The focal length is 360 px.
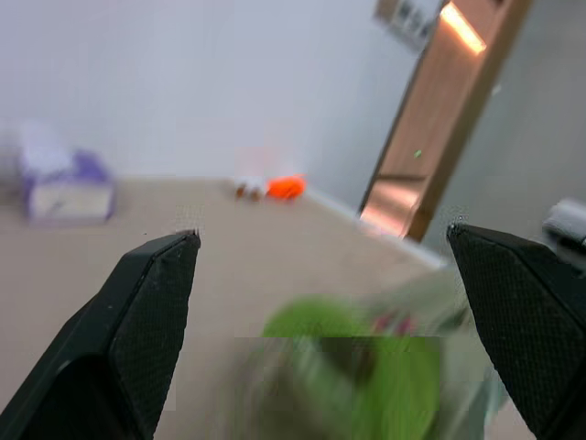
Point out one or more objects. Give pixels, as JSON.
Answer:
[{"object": "keychain", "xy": [366, 362]}]

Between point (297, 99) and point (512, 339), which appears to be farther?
point (297, 99)

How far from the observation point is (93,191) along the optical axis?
1.609 ft

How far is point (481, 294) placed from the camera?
0.087 metres

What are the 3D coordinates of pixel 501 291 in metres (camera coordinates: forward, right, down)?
(0.079, 0.045, 0.015)

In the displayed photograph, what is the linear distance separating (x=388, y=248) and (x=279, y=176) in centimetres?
36.6

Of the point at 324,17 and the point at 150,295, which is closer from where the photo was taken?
the point at 150,295

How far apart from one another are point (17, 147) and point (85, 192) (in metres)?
0.112

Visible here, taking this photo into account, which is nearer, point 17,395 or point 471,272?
point 17,395

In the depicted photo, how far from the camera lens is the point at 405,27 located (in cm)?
107.4

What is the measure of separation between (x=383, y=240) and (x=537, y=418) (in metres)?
0.773

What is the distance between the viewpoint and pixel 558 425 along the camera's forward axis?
0.210ft

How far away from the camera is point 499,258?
0.264ft

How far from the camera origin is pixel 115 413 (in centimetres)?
6.2

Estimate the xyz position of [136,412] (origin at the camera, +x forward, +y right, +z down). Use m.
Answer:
(0.064, -0.029, 0.034)

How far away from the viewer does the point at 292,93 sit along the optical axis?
0.878 m

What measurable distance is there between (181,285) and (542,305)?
0.078 metres

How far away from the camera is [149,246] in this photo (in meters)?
0.086
